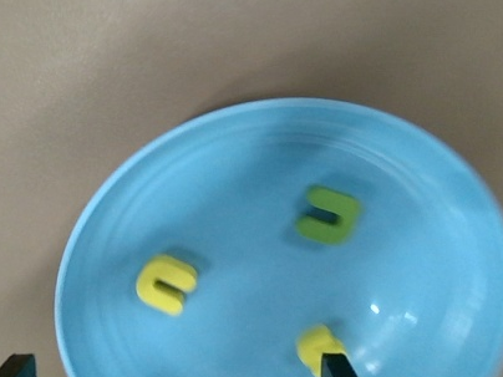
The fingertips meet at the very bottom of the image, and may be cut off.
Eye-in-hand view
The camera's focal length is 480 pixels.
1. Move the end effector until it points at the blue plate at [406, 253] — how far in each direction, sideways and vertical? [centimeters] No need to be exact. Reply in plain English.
The move is 10 cm to the right and 3 cm up.
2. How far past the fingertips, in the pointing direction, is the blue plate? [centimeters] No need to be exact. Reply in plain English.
Approx. 5 cm.
